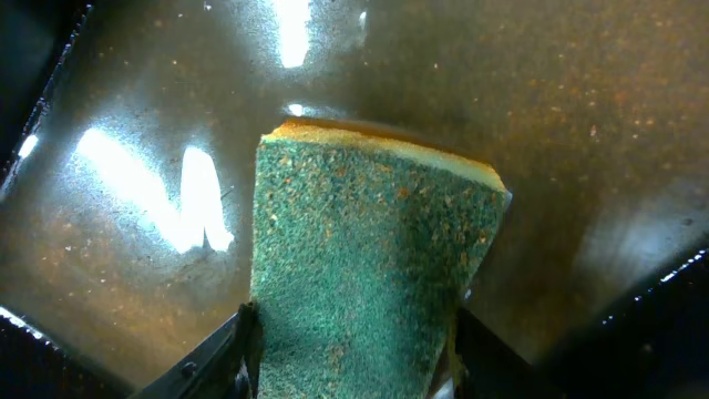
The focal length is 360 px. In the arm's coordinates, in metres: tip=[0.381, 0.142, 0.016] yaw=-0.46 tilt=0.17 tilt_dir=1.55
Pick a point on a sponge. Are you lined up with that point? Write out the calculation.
Sponge: pixel (380, 208)
Going straight down, the gripper lands at: (352, 321)
Offset right in the image ≈ 0.006 m
Offset up in the image ≈ 0.033 m
Image right, in the arm's axes = (cos(yaw), sin(yaw)) = (cos(-0.46), sin(-0.46)) = (0.896, -0.444)
Image up, in the arm's axes = (-sin(yaw), cos(yaw)) = (0.444, 0.896)
Move = offset right × image right + offset up × image up = 0.006 × (0.896, -0.444) + 0.033 × (0.444, 0.896) = (0.020, 0.027) m
New position = tip + move = (0.381, 0.142) + (0.020, 0.027) = (0.401, 0.169) m
Distance to move = √(0.020² + 0.027²) = 0.034 m
Lined up (within 0.02 m)? 0.034 ≥ 0.02, so no
